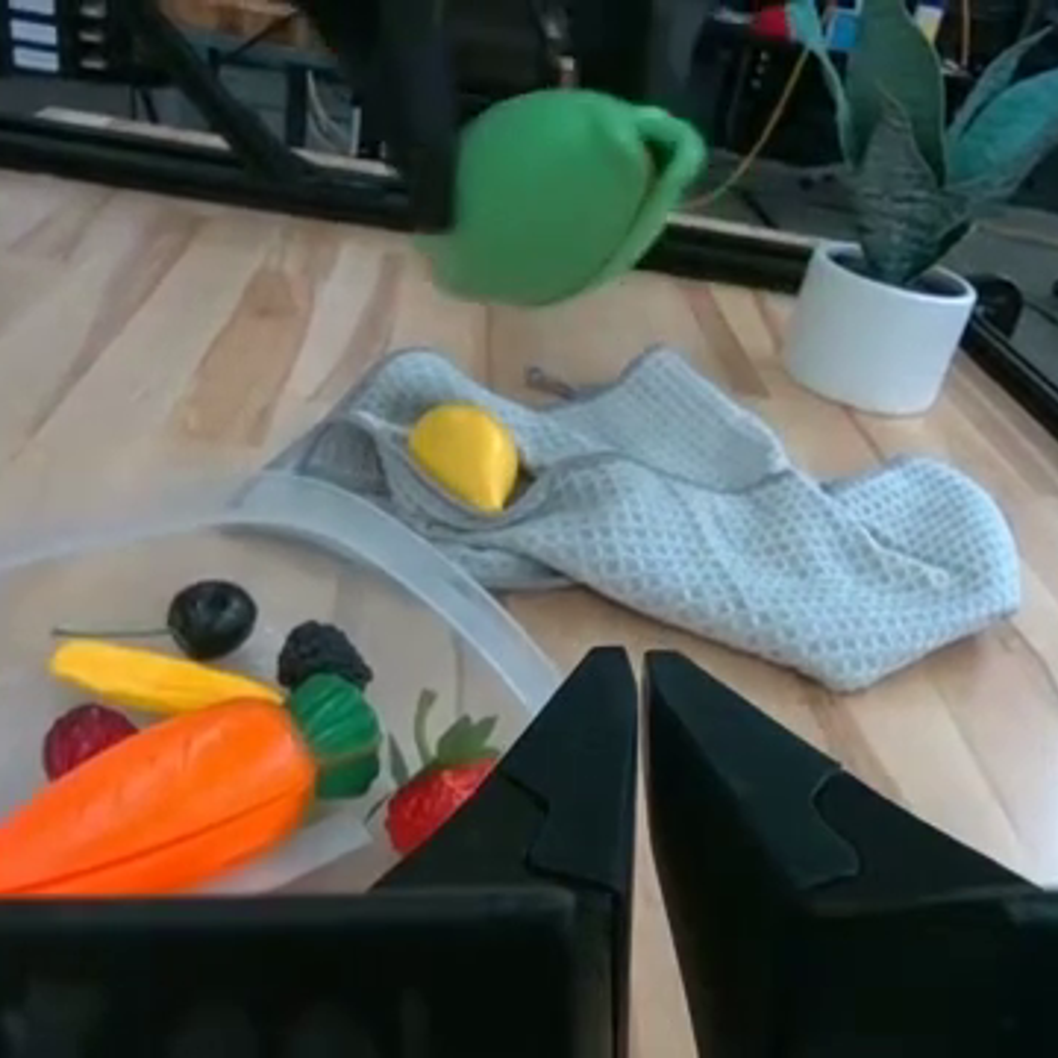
**Question:** A mislabeled point sits on the yellow lemon although it was supposed to mark the orange carrot. Is the mistake an offset to the right or left? Answer in JSON.
**Answer:** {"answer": "right"}

**Question:** If both were the same real size, which would look bigger in the photo: the yellow lemon or the orange carrot? Answer in JSON.
**Answer:** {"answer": "the orange carrot"}

**Question:** Between saying the dark berry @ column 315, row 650 is on the photo's right and saying it is on the photo's left, which is the mistake, the second or the first? Answer in JSON.
**Answer:** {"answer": "the first"}

**Question:** With two side-by-side cameras at this spot, which would have the bigger pixel offset between views: the dark berry or the yellow lemon? Answer in JSON.
**Answer:** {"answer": "the dark berry"}

**Question:** If the two vertical halves of the frame changed places, would the dark berry be found to the right of the centre line? Answer in JSON.
**Answer:** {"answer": "yes"}

**Question:** Which direction, right or left as seen by the camera, moves the orange carrot horizontally farther from the yellow lemon? Answer in JSON.
**Answer:** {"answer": "left"}

